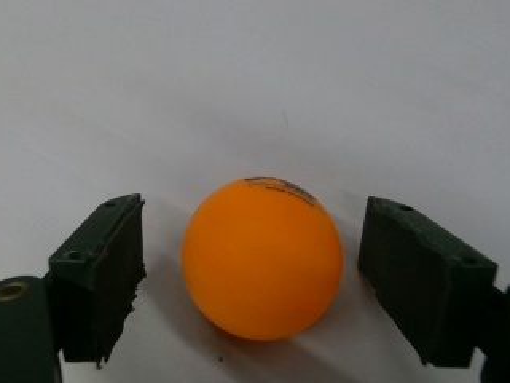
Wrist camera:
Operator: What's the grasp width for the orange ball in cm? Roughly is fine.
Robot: about 4 cm
